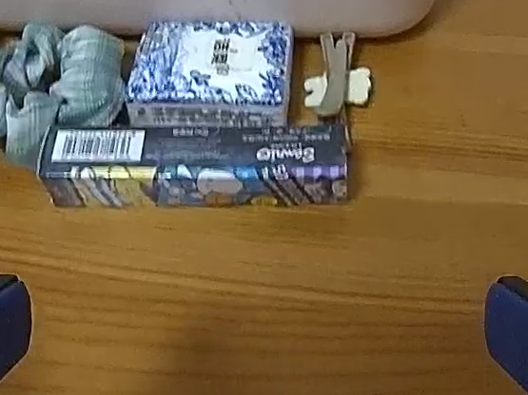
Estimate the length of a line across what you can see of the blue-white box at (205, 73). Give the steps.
Actual size ≈ 6.6 cm
Opposite edges: (129, 73), (290, 73)
Size in the image = 290 − 129 = 161 px
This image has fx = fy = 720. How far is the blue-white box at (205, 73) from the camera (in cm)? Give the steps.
Depth = focal length × actual size ÷ size in the image = 720 × 6.6 ÷ 161 = 29.5 cm
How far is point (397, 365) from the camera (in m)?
0.218
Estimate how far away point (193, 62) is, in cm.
28.8
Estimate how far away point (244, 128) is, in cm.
26.0
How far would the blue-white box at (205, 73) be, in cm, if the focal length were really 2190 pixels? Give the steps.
Depth = focal length × actual size ÷ size in the image = 2190 × 6.6 ÷ 161 = 89.8 cm
